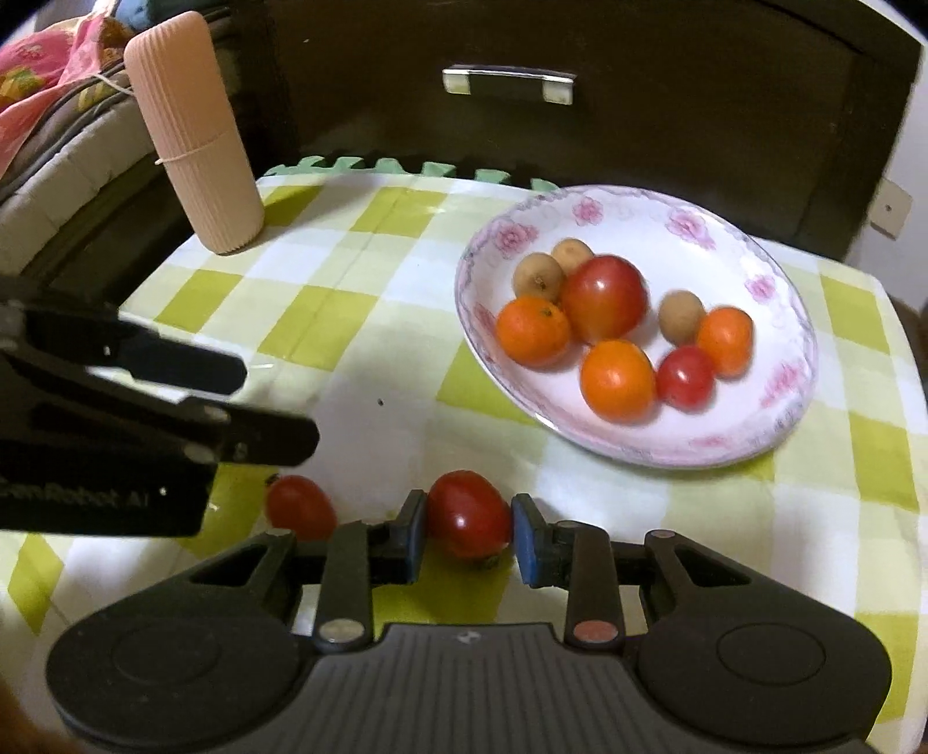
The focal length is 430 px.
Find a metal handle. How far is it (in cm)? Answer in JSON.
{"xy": [508, 81], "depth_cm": 23.0}
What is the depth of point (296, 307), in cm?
24.4
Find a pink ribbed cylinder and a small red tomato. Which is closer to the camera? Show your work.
Pink ribbed cylinder: pixel (196, 140), depth ≈ 19.8 cm
Small red tomato: pixel (468, 514), depth ≈ 13.3 cm
Comparison: 13.3 < 19.8
Closer to the camera: small red tomato
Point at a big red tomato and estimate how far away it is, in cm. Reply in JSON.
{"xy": [604, 297], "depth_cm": 17.7}
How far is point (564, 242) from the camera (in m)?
0.215
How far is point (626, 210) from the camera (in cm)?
23.6
